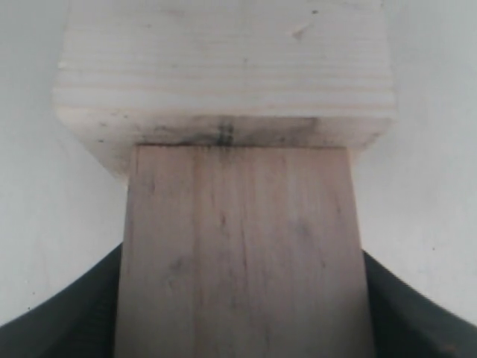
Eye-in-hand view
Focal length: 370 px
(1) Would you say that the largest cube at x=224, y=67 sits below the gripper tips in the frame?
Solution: no
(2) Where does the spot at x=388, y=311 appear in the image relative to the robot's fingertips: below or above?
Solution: below
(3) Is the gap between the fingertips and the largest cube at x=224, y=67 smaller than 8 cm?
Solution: yes
